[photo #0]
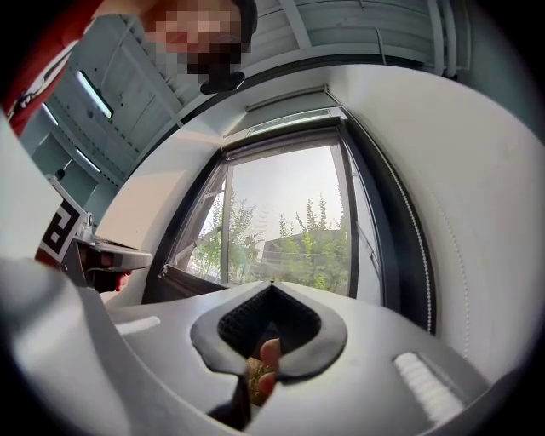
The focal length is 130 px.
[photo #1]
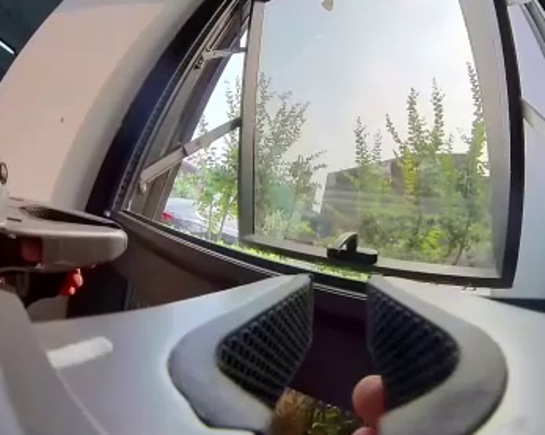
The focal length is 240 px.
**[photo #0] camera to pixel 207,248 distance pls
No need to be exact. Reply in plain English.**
Close to 638 millimeters.

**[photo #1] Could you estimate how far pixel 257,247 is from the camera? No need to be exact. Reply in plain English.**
694 millimeters, roughly.

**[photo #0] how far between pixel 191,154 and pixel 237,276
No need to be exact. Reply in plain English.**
My estimate is 684 millimeters.

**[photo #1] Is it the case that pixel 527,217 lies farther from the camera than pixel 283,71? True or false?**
False

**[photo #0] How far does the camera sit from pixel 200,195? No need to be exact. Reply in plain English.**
Around 569 millimeters.

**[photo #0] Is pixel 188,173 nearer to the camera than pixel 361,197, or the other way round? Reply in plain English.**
Looks like pixel 361,197.

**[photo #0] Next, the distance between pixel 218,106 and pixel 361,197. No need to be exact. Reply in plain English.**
Close to 1009 millimeters.

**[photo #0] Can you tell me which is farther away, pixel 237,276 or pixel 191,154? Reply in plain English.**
Probably pixel 237,276.

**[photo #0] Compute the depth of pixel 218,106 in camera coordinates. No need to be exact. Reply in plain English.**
667 millimeters, roughly.

